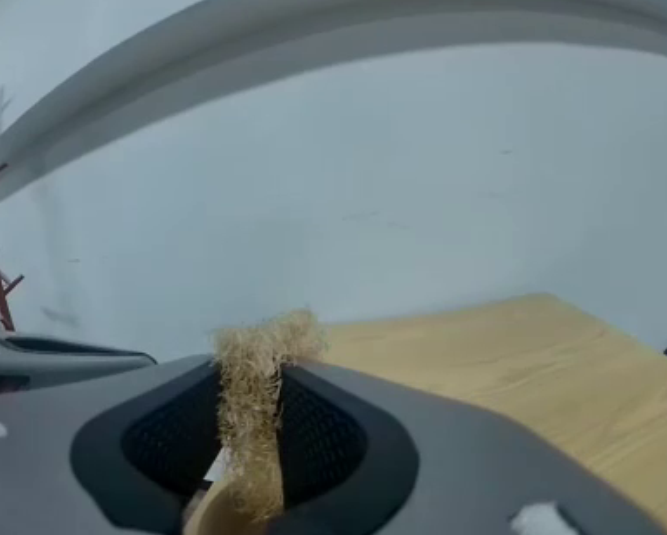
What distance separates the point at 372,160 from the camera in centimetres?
~53.2 cm
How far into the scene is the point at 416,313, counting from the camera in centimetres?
~60.1 cm
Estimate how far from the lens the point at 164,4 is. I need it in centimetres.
~29.3 cm
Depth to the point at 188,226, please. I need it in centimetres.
~55.8 cm
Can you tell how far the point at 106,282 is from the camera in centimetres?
~59.2 cm
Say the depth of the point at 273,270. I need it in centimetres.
~58.3 cm
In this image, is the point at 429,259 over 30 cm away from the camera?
Yes
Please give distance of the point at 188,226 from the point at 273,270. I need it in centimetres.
~23.6 cm
